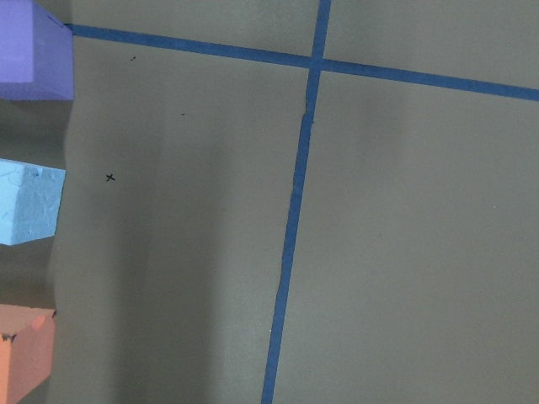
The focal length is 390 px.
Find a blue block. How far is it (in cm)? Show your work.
Position in the image: (26, 202)
Edges: (32, 164), (32, 241)
Size in pixels = 241 - 164 = 77 px
True size: about 6.2 cm
Depth = focal length * true size / size in pixels = 390 * 6.2 / 77 = 31.4 cm
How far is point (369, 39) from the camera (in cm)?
34.3
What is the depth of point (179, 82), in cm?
34.3
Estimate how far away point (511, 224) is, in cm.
35.1
